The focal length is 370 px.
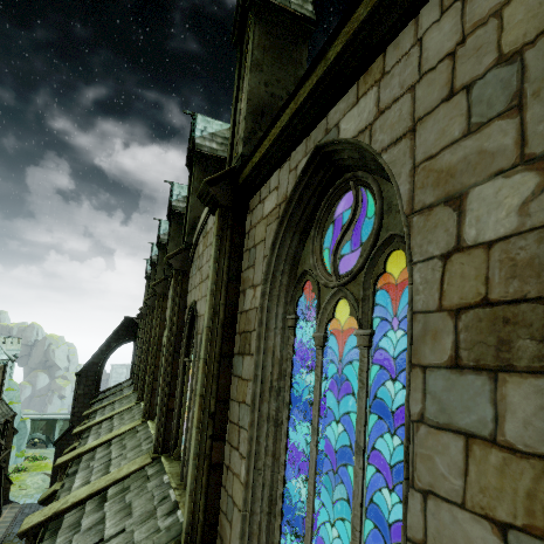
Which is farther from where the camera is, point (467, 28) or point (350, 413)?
point (350, 413)

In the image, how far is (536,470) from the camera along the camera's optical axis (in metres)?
1.58

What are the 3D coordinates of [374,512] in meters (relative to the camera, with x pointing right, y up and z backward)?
(7.82, -18.30, -26.37)

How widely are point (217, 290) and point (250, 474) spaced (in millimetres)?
3016

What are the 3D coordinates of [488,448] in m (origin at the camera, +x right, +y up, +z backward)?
(1.13, -0.92, -1.81)

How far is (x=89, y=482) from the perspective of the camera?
1152 cm

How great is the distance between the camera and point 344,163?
4.38 metres

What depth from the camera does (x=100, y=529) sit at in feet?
26.2

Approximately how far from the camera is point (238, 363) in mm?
6114

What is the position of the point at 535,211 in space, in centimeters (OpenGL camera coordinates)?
(133, 30, -185)

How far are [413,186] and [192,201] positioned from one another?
1052 centimetres

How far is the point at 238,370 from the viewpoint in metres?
6.07

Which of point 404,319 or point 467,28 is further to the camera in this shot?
point 404,319

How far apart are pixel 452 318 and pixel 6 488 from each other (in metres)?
50.1

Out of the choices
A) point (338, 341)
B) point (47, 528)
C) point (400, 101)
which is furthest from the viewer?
point (47, 528)

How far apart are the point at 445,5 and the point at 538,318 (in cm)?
237

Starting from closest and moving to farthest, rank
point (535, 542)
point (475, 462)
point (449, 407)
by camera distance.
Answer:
point (535, 542) → point (475, 462) → point (449, 407)

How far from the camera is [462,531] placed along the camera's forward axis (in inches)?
72.7

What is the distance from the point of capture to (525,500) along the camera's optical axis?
1592 mm

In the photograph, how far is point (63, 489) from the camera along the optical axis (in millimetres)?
11867

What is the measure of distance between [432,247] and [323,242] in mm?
2494

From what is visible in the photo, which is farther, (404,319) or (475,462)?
(404,319)

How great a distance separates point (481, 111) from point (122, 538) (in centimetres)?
897
